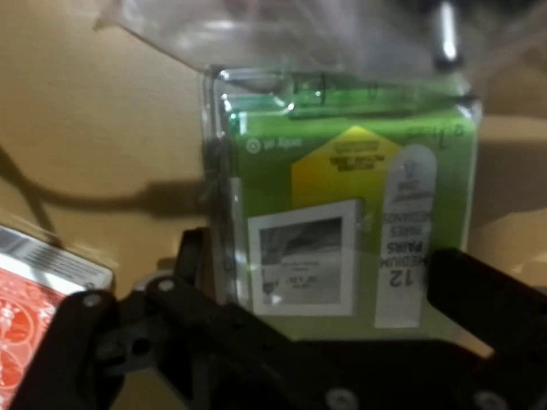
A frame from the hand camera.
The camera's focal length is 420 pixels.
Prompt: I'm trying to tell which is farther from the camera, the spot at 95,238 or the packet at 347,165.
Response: The more distant is the spot at 95,238.

